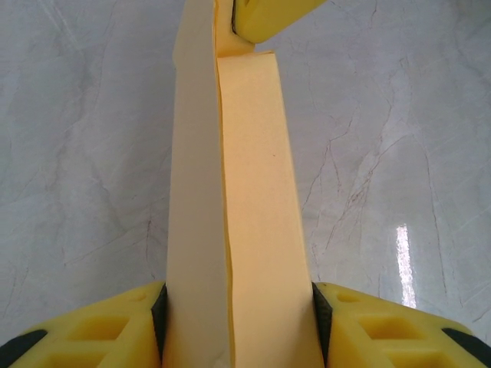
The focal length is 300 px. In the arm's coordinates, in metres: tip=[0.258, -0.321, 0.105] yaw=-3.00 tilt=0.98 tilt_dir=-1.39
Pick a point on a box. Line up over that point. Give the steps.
Box: pixel (245, 192)
Going straight down, the gripper lands at: (243, 298)
Error right in the picture ≈ 0.002 m
Error up in the picture ≈ 0.027 m
Picture right, in the arm's axes = (cos(yaw), sin(yaw)) = (cos(-3.00), sin(-3.00)) = (-0.990, -0.141)
Picture up, in the arm's axes = (-sin(yaw), cos(yaw)) = (0.141, -0.990)
Move = error right × picture right + error up × picture up = 0.002 × (-0.990, -0.141) + 0.027 × (0.141, -0.990) = (0.002, -0.027) m
Goal = tip + move = (0.258, -0.321) + (0.002, -0.027) = (0.260, -0.348) m
Length of the move = √(0.002² + (-0.027)²) = 0.027 m
Lined up already (within 0.02 m)? 0.027 ≥ 0.02, so no
